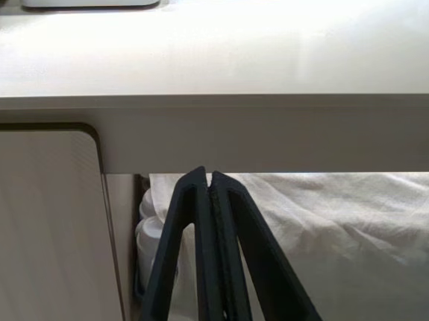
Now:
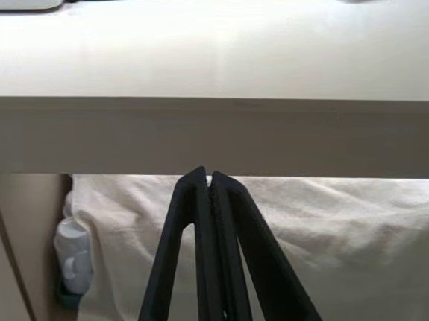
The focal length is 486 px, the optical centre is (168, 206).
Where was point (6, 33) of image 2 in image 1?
[113, 30]
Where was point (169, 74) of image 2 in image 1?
[301, 69]
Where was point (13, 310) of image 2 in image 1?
[107, 313]
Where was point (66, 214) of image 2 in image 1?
[144, 214]
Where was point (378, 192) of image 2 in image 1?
out of view
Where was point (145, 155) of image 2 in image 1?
[275, 152]
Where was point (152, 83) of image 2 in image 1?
[288, 78]
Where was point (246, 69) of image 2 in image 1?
[377, 63]
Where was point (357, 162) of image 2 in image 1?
out of view
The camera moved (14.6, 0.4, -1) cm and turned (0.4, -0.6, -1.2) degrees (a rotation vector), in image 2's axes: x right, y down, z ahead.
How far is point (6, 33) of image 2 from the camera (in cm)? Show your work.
Match in image 1: (113, 30)
Lens distortion: small
Without the rotation = (113, 30) rotated by (-0.4, 0.6, 1.2) degrees = (122, 33)
Disparity in x = 122 - 6 = 116 px
Pixels from centre = 122 - 168 = -46 px
Depth = (focal length * move right - pixels from centre * move ahead) / disparity = (486 * 14.6 - (-46) * (-1)) / 116 = (7095.6 - 46) / 116 = 7049.6 / 116 = 60.8 cm
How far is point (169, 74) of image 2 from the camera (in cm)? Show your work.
Match in image 1: (301, 69)
Lens distortion: small
Without the rotation = (301, 69) rotated by (-0.4, 0.6, 1.2) degrees = (309, 75)
Disparity in x = 309 - 169 = 140 px
Pixels from centre = 309 - 168 = 141 px
Depth = (focal length * move right - pixels from centre * move ahead) / disparity = (486 * 14.6 - 141 * (-1)) / 140 = (7095.6 - (-141)) / 140 = 7236.6 / 140 = 51.7 cm
